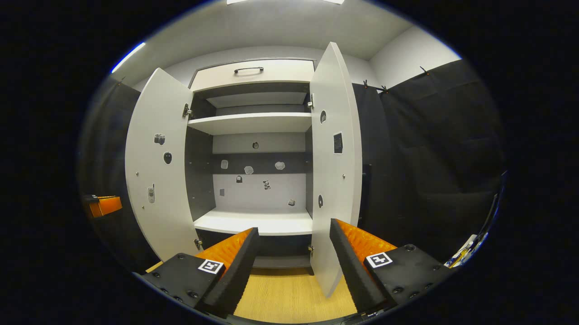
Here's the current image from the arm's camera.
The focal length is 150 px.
<question>Under 2000 mm from the camera, the spot at pixel (410, 158)?</question>
<answer>yes</answer>
<question>Which has the larger depth value, the spot at pixel (317, 196) or the spot at pixel (248, 153)?</question>
<answer>spot at pixel (248, 153)</answer>
<question>camera to the spot at pixel (263, 146) distance pls
(Unit: mm) No need to be exact. Just the number.</question>
<answer>821</answer>
<question>Need to know the nearer one: the spot at pixel (218, 212) or the spot at pixel (387, 154).</question>
<answer>spot at pixel (218, 212)</answer>
